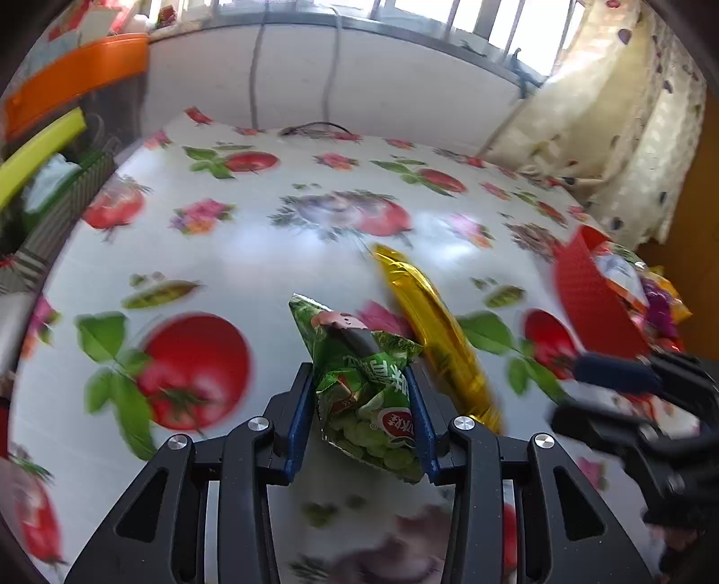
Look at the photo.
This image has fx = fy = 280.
[INFO] the point at 283,378 z-depth: 12.6 centimeters.
[INFO] the point at 539,150 camera range: 44.7 centimeters.
[INFO] the point at 390,120 distance from lens: 44.2 centimeters.
[INFO] the point at 254,340 compared to the point at 567,171, nearer: The point at 254,340.
[INFO] viewer distance to the point at 354,64: 34.7 centimeters.
[INFO] the point at 192,461 depth (from camera): 5.9 centimeters.
[INFO] spatial distance the point at 567,171 to the point at 192,461: 76.0 centimeters.
